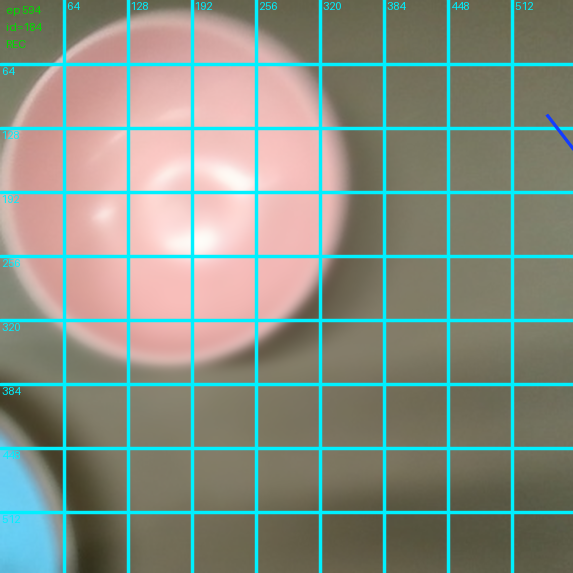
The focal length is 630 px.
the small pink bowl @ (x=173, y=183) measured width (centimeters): 13.8
